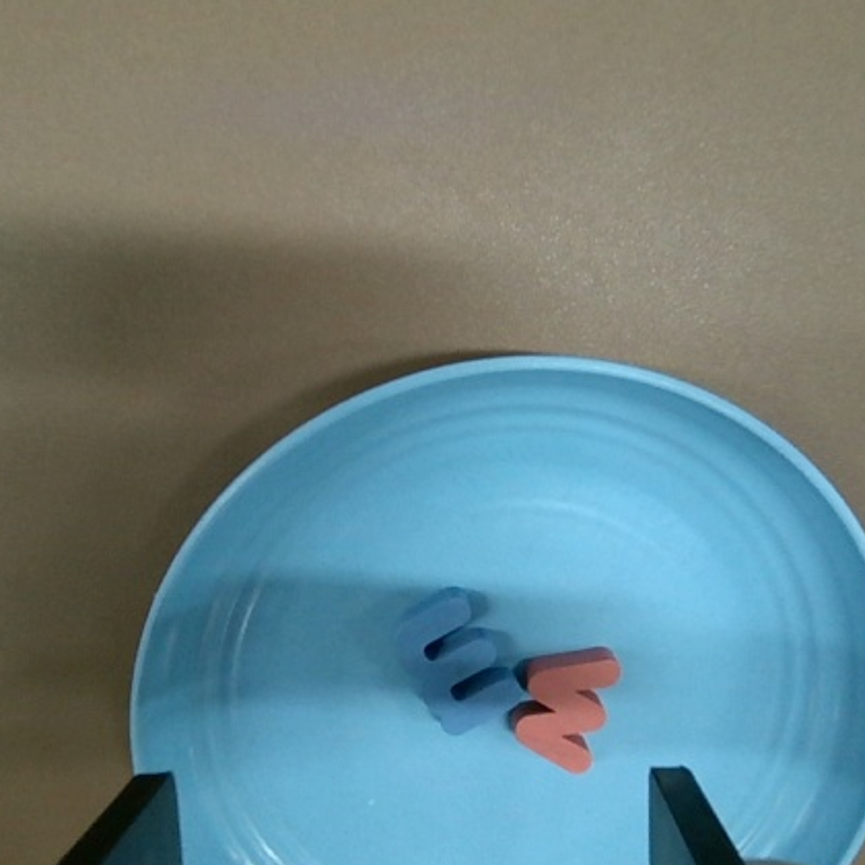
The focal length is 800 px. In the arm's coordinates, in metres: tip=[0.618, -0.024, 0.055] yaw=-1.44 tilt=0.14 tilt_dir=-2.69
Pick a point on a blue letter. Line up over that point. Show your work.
Blue letter: pixel (458, 664)
Spot straight below the gripper: (416, 671)
Error right in the picture ≈ 0.010 m
Error up in the picture ≈ 0.002 m
Picture right, in the arm's axes = (cos(yaw), sin(yaw)) = (cos(-1.44), sin(-1.44)) = (0.130, -0.991)
Picture up, in the arm's axes = (-sin(yaw), cos(yaw)) = (0.991, 0.130)
Move = error right × picture right + error up × picture up = 0.010 × (0.130, -0.991) + 0.002 × (0.991, 0.130) = (0.003, -0.010) m
New position = tip + move = (0.618, -0.024) + (0.003, -0.010) = (0.621, -0.034) m
Distance to move = √(0.003² + (-0.010)²) = 0.010 m
Already lined up (within 0.02 m)? 0.010 < 0.02, so yes
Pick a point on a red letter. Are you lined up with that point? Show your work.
Red letter: pixel (563, 707)
Spot straight below the gripper: (416, 671)
Error right in the picture ≈ 0.039 m
Error up in the picture ≈ -0.012 m
Picture right, in the arm's axes = (cos(yaw), sin(yaw)) = (cos(-1.44), sin(-1.44)) = (0.130, -0.991)
Picture up, in the arm's axes = (-sin(yaw), cos(yaw)) = (0.991, 0.130)
Move = error right × picture right + error up × picture up = 0.039 × (0.130, -0.991) + (-0.012) × (0.991, 0.130) = (-0.007, -0.040) m
New position = tip + move = (0.618, -0.024) + (-0.007, -0.040) = (0.611, -0.064) m
Distance to move = √((-0.007)² + (-0.040)²) = 0.041 m
Lined up (within 0.02 m)? 0.041 ≥ 0.02, so no
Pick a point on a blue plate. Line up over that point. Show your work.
Blue plate: pixel (734, 528)
Spot straight below the gripper: (416, 671)
Error right in the picture ≈ 0.083 m
Error up in the picture ≈ 0.036 m
Picture right, in the arm's axes = (cos(yaw), sin(yaw)) = (cos(-1.44), sin(-1.44)) = (0.130, -0.991)
Picture up, in the arm's axes = (-sin(yaw), cos(yaw)) = (0.991, 0.130)
Move = error right × picture right + error up × picture up = 0.083 × (0.130, -0.991) + 0.036 × (0.991, 0.130) = (0.046, -0.078) m
New position = tip + move = (0.618, -0.024) + (0.046, -0.078) = (0.664, -0.102) m
Distance to move = √(0.046² + (-0.078)²) = 0.091 m
Already lined up (within 0.02 m)? 0.091 ≥ 0.02, so no
